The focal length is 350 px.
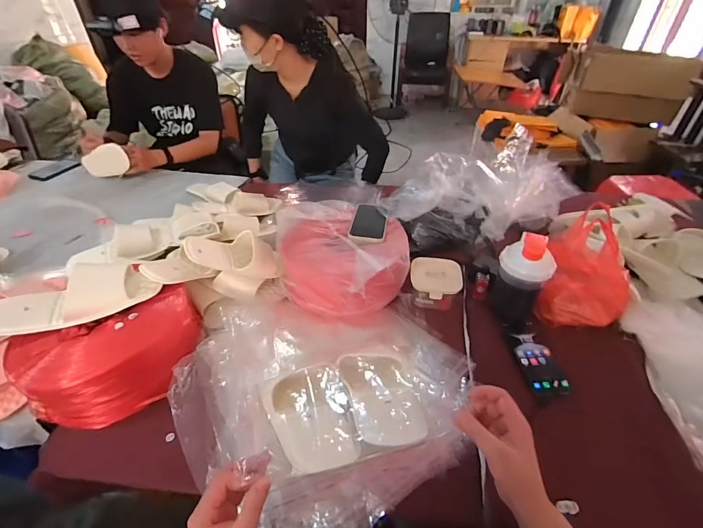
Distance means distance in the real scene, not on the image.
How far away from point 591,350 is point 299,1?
1115mm

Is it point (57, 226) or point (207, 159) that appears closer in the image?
point (57, 226)

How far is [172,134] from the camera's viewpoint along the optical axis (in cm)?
167.5

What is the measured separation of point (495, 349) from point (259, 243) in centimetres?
56.1

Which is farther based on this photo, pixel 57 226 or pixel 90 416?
pixel 57 226

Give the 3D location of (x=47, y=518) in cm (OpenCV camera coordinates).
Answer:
(-89.6, 75.2, 102.8)

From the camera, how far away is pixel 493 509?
47.5 cm

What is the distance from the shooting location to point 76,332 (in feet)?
1.94

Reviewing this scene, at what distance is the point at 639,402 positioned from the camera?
620 mm

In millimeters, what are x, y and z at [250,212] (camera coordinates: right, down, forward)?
(-329, -169, 1135)

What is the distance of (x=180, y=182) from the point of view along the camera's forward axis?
1.35 meters

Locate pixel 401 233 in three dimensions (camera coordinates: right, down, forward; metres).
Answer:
(0.118, -0.074, 0.828)

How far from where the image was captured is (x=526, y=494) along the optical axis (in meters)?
0.39

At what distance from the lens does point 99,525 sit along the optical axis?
107.5cm

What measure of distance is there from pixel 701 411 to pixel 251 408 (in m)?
0.79

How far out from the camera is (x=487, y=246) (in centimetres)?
99.3

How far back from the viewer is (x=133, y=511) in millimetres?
1124

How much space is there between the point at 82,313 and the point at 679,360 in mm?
1150

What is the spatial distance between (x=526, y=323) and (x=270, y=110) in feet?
3.65

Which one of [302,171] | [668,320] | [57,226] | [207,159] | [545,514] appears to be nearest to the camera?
[545,514]

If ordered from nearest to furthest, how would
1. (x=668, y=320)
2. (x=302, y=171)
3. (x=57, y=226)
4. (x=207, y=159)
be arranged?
1. (x=668, y=320)
2. (x=57, y=226)
3. (x=302, y=171)
4. (x=207, y=159)

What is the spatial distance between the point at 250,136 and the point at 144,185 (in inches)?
17.75

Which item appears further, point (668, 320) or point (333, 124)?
point (333, 124)
